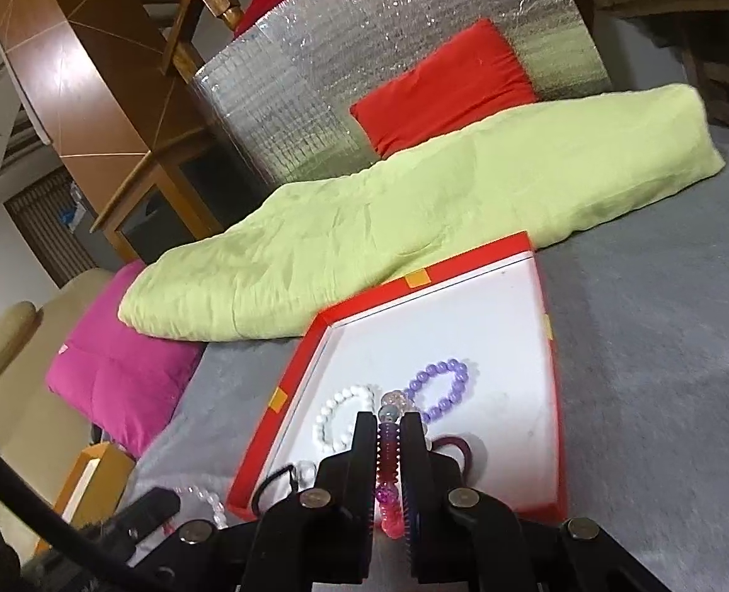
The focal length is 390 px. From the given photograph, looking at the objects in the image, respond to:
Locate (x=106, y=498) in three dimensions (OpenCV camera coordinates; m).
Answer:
(-0.418, 0.310, 0.451)

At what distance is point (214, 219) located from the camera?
1007mm

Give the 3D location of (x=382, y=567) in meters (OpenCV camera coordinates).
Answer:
(0.009, 0.165, 0.193)

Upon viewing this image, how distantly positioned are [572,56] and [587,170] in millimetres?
597

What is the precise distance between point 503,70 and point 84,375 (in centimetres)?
104.2

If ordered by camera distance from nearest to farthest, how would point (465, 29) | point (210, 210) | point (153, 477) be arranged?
1. point (153, 477)
2. point (465, 29)
3. point (210, 210)

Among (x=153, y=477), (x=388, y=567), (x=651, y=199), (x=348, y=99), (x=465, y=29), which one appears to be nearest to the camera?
(x=388, y=567)

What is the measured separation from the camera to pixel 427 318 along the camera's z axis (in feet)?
1.211

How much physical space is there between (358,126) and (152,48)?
0.781 metres

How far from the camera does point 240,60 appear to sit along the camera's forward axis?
2.851 ft

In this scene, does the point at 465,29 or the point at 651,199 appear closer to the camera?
the point at 651,199

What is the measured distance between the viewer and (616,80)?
0.679 metres

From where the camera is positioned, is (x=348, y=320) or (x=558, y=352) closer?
(x=558, y=352)

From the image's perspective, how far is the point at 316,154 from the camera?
101.8 cm

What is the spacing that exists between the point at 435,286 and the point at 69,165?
126.3 centimetres

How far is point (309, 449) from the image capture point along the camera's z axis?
31.8 cm

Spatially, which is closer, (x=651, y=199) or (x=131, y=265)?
(x=651, y=199)

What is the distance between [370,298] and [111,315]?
558mm

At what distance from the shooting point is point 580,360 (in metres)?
0.235

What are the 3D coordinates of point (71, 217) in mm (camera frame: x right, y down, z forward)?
(-3496, -994, 3577)

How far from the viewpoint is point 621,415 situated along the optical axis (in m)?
0.184

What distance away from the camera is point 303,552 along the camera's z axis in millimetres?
62

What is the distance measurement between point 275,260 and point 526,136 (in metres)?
0.362
